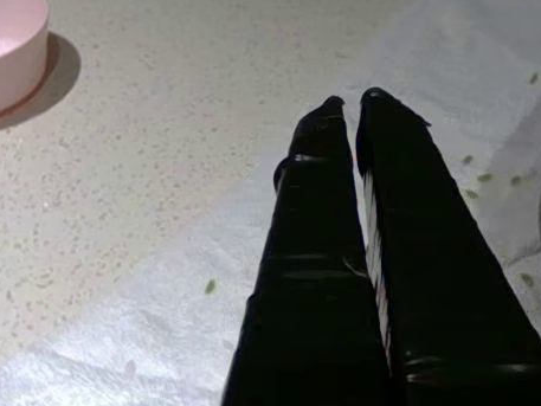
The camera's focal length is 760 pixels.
The camera sees the spot at (11, 328) at a depth of 39 centimeters.
Measured from the camera, the spot at (379, 24) is 55 centimeters away.
The range from the camera to the spot at (135, 154) is 47 centimeters.
From where the picture was taken, the spot at (462, 56) is about 51 centimeters away.
From the viewpoint of this photo, the spot at (108, 405) is 35 centimeters away.
The actual distance between the spot at (167, 64) and the spot at (108, 405) is close to 26 centimeters.
